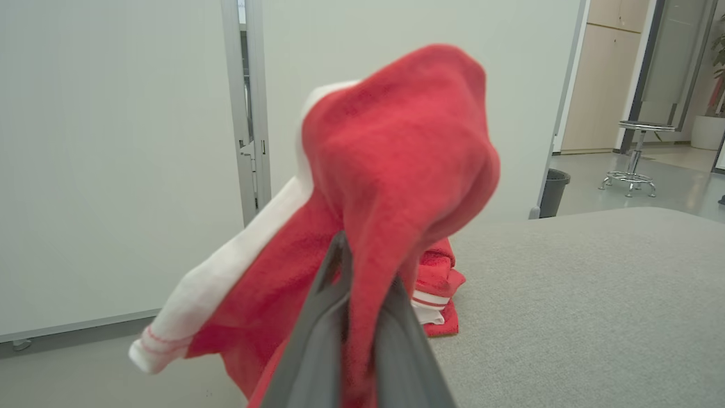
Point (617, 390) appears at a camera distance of 322 mm.
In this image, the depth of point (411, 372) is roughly 62 mm.
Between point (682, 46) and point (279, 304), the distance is 4745 mm.
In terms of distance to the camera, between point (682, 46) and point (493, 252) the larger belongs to point (682, 46).
